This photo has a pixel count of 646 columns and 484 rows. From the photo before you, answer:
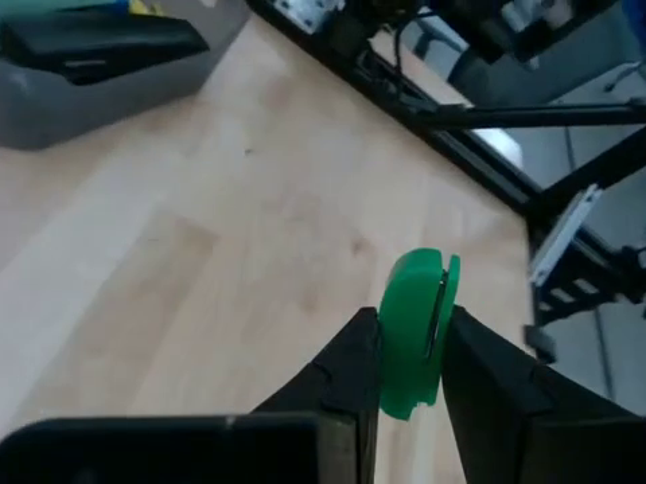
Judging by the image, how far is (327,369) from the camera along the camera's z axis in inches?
2.85

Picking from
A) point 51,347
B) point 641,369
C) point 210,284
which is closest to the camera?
point 51,347

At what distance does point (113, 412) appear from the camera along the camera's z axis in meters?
0.25

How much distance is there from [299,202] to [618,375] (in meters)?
2.38

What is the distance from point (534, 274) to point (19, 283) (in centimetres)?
53.7

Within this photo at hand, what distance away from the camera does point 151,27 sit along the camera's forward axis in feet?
1.08

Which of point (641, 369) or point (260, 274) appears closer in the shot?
point (260, 274)

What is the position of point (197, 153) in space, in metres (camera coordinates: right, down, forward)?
(-0.100, -0.071, 0.364)

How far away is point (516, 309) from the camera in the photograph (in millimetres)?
501

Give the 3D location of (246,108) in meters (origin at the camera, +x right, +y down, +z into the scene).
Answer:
(-0.070, -0.125, 0.417)

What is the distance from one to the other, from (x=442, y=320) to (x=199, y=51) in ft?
1.07

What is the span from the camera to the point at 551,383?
0.06 meters

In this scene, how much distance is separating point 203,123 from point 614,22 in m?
1.08

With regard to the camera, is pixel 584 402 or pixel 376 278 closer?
pixel 584 402

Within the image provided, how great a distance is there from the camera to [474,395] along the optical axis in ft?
0.25

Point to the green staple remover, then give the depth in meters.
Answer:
(412, 331), 0.094 meters

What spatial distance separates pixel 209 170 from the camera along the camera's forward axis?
1.194 feet

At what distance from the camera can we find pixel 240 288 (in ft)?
1.08
